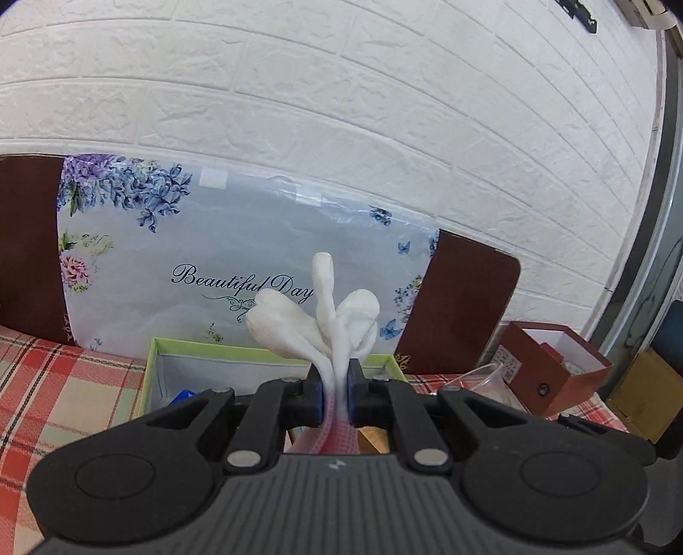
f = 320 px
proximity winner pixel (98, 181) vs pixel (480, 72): Pixel (98, 181).
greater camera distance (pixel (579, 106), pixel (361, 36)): Pixel (579, 106).
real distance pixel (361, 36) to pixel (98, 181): 13.1 inches.
